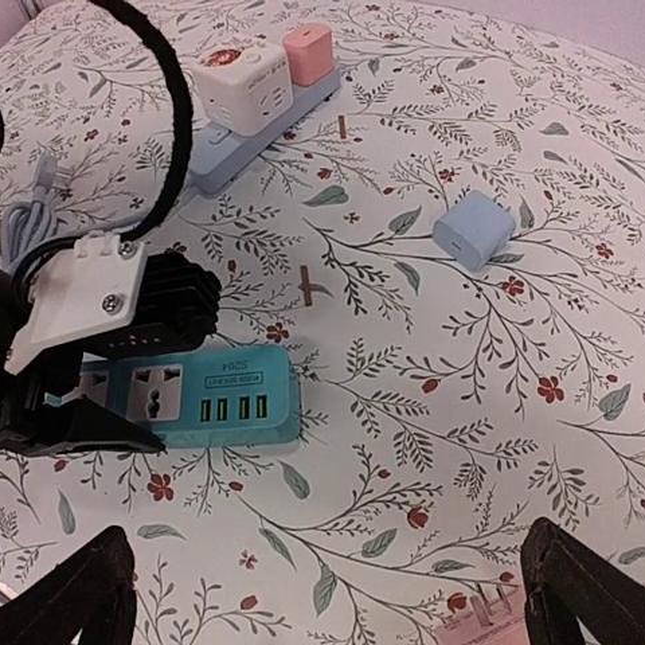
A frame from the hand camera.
Question: Loading items starting from the right side of the image, is the teal power strip loaded after or before the pale blue plug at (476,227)?
Answer: After.

Question: If the image is read out row by row starting from the top, is the pink cube socket reached before the pale blue plug?
Answer: Yes.

Question: Tapping the teal power strip on its left side as the camera sees it: will that move the teal power strip away from the pale blue plug?
Answer: No.

